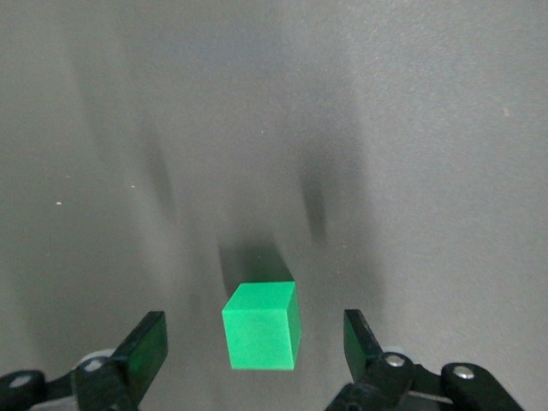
Question: Estimate how far the green cube located at column 261, row 325 lies from the spot at pixel column 327, row 55 in the physical scene.
Answer: Around 143 mm, point to point.

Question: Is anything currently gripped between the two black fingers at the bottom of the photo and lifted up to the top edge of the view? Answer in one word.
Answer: No

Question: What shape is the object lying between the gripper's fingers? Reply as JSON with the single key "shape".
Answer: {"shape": "cube"}

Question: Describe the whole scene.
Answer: A bright green block sits on a plain grey surface, with soft dark shadows stretching out beyond it. The two black fingers of a gripper reach in from the bottom corners, one on each side of the block. The rest of the surface is empty apart from a few tiny specks.

